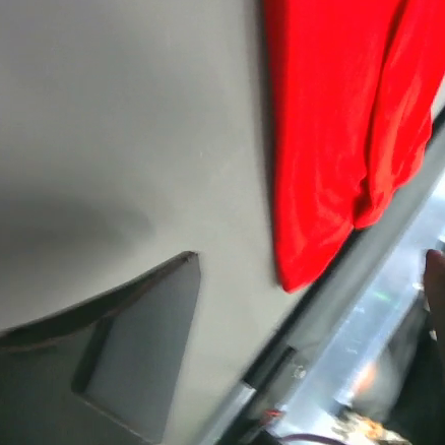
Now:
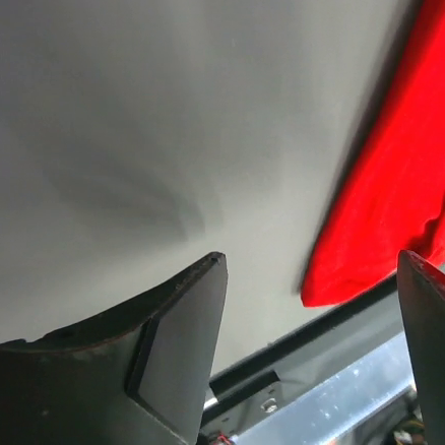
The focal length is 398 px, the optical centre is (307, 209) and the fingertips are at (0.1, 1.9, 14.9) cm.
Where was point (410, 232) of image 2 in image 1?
[349, 196]
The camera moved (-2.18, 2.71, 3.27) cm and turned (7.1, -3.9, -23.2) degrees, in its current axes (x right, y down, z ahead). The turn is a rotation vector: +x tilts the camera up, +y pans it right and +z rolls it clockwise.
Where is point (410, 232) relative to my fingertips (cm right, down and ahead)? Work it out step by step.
Same point in image 1: (349, 196)
Lens distortion: small
Without the rotation = (349, 196) rotated by (-7.1, 3.9, 23.2) degrees = (368, 268)
Disparity in x = 368 - 410 = -42 px
Pixels from centre = 368 - 307 = 61 px
Depth = (focal length * move right - pixels from centre * move ahead) / disparity = (398 * (-2.18) - 61 * 3.27) / (-42) = (-867.64 - 199.47) / (-42) = -1067.11 / (-42) = 25.4 cm
Right of the camera = (x - centre x) * depth / focal length = (410 - 307) * 25.4 / 398 = 6.6 cm
Down from the camera = (y - centre y) * depth / focal length = (232 - 209) * 25.4 / 398 = 1.5 cm
From the fingertips = (right, down, depth) - fingertips = (6.6, 1.5, 25.4) - (0.1, 1.9, 14.9) = (6.5, -0.4, 10.5) cm
If I closed now, would that point be between the fingertips? no
